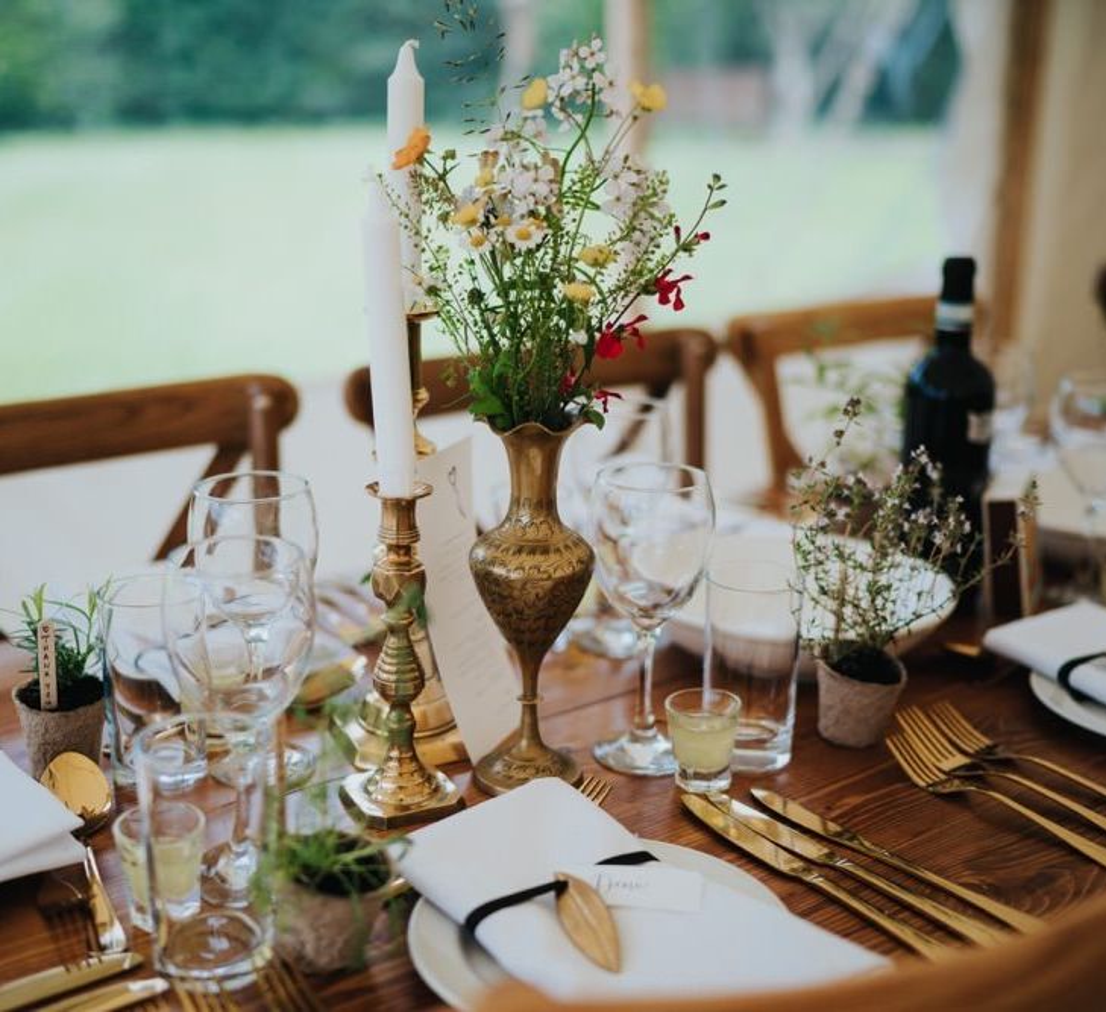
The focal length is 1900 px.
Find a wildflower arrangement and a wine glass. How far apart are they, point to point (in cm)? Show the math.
Wildflower arrangement: pixel (549, 243), depth ≈ 102.6 cm
Wine glass: pixel (238, 665), depth ≈ 101.9 cm
Gap across the image ≈ 28.2 cm
Depth gap = 102.6 - 101.9 = 0.7 cm
Distance = √(gap across the image² + depth gap²) = √(28.2² + 0.7²) = 28.2 cm
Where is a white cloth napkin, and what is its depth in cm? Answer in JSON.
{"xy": [647, 938], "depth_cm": 91.4}
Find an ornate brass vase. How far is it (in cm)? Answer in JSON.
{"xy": [530, 595], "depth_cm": 106.8}
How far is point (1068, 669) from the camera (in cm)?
120.4
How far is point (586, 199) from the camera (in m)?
1.02
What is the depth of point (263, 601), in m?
1.05
